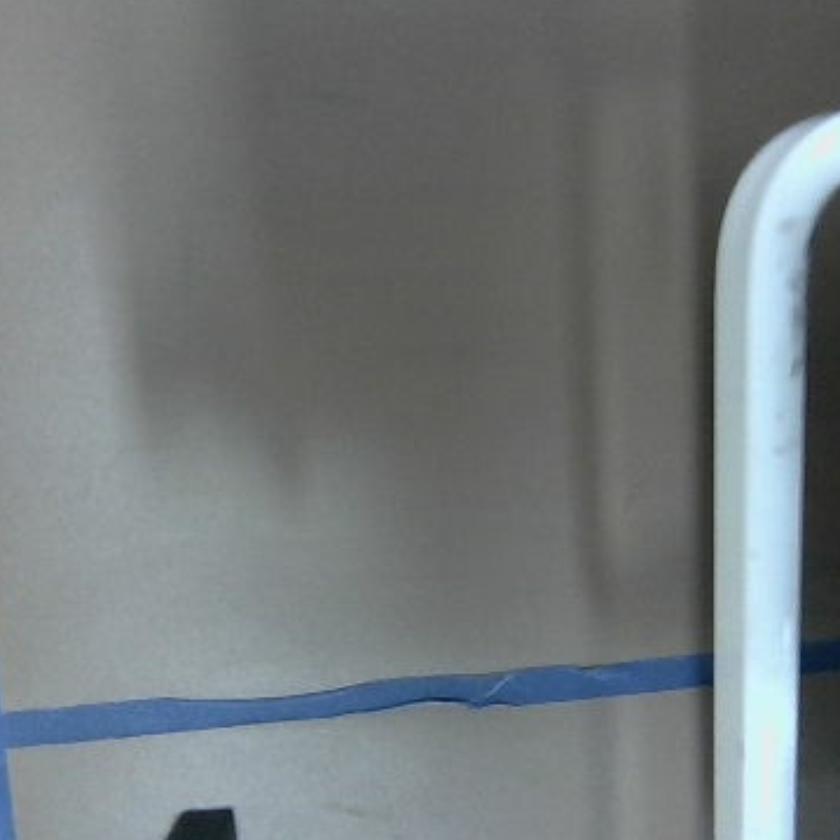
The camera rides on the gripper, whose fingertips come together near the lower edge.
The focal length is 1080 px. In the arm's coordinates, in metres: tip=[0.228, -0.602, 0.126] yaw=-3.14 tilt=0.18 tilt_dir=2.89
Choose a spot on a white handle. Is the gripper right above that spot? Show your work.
White handle: at (749, 576)
Where the gripper would land: (437, 576)
Gap right in the picture ~ 0.019 m
Gap up in the picture ~ 0.043 m
Picture right, in the arm's axes = (cos(yaw), sin(yaw)) = (cos(-3.14), sin(-3.14)) = (-1.000, -0.002)
Picture up, in the arm's axes = (-sin(yaw), cos(yaw)) = (0.002, -1.000)
Move = gap right * picture right + gap up * picture up = 0.019 * (-1.000, -0.002) + 0.043 * (0.002, -1.000) = (-0.019, -0.043) m
Goal = tip + move = (0.228, -0.602) + (-0.019, -0.043) = (0.209, -0.645) m
Length of the move = sqrt((-0.019)**2 + (-0.043)**2) = 0.047 m
Lined up (within 0.02 m)? 0.047 >= 0.02, so no
